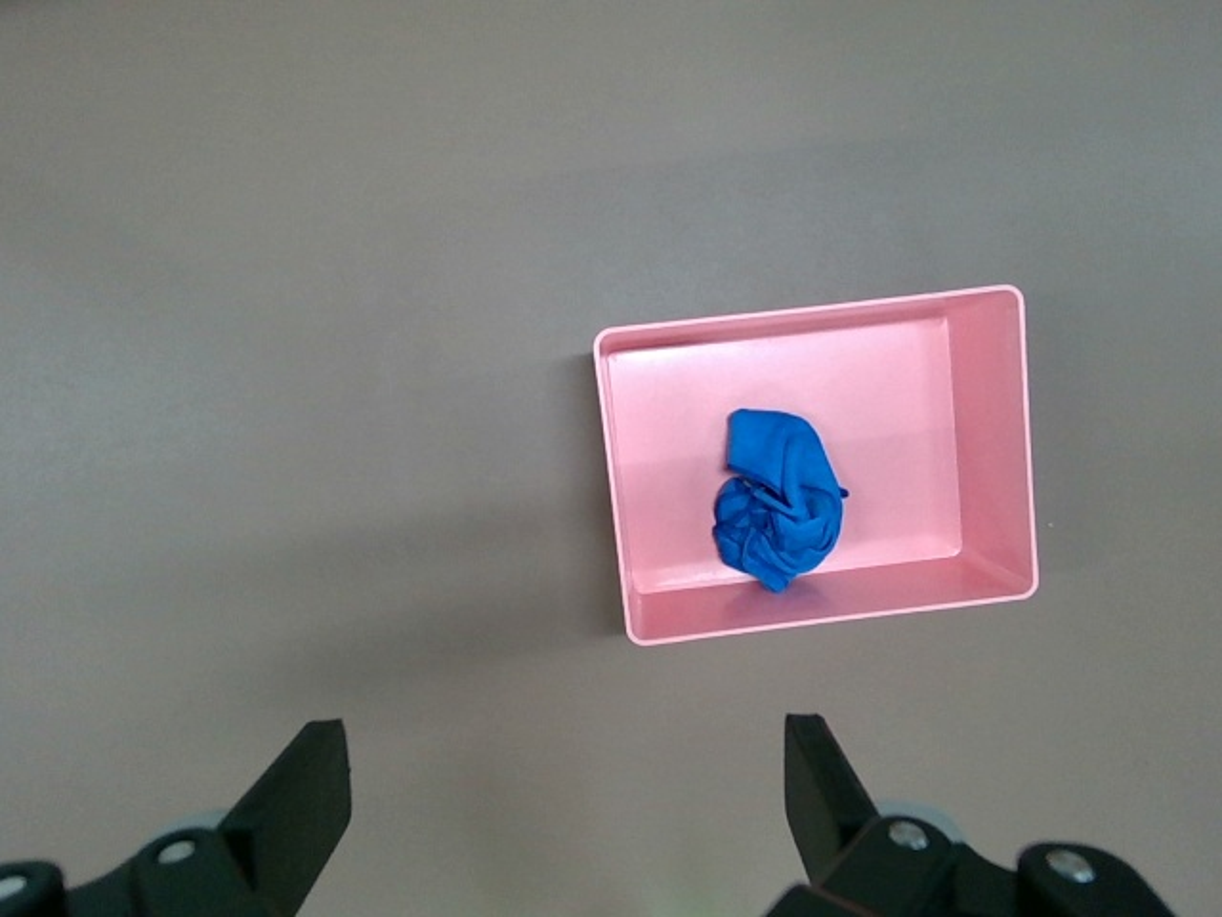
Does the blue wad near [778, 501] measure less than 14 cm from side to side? Yep
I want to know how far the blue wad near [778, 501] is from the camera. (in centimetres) Roughly 60.5 cm
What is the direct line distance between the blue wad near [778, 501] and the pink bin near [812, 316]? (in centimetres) Roughly 15.1 cm
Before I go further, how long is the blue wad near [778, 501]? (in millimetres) Roughly 147 mm
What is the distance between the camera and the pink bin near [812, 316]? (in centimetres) Roughly 55.8 cm
